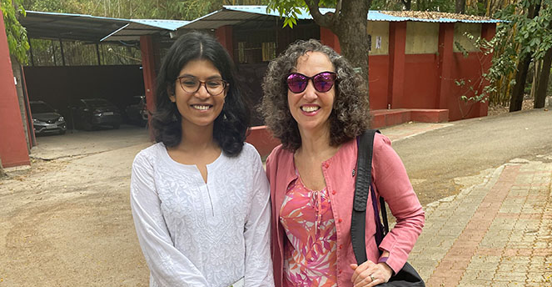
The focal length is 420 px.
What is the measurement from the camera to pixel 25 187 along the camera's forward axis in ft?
27.1

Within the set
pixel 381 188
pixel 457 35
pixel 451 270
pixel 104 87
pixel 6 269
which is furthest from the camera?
pixel 104 87

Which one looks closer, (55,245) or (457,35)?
(55,245)

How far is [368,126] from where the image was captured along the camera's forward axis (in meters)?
1.80

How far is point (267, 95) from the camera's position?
2006 mm

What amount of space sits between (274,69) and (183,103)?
45 cm

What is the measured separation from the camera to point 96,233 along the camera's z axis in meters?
5.42

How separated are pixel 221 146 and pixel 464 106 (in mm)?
15135

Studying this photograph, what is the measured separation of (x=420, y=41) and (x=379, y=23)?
1898 mm

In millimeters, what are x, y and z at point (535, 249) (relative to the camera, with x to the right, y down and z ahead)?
(2259, 923, 3644)

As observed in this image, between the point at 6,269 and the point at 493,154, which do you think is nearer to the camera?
the point at 6,269

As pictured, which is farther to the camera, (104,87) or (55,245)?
(104,87)

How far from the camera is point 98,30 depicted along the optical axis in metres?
16.0

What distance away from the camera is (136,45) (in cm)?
1888

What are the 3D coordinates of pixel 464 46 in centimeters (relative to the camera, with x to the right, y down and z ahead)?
(667, -342, 1481)

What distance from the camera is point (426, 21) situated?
12528 mm

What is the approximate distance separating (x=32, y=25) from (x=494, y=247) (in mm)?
15766

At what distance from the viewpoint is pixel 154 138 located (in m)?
1.89

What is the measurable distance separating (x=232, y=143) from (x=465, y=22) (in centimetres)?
1475

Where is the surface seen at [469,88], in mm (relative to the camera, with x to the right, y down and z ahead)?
(6889, -1937, 14898)

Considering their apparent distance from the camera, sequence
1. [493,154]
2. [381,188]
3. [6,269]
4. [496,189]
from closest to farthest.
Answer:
[381,188] < [6,269] < [496,189] < [493,154]

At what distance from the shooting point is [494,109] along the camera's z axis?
17.6m

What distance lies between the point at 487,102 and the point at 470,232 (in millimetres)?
13188
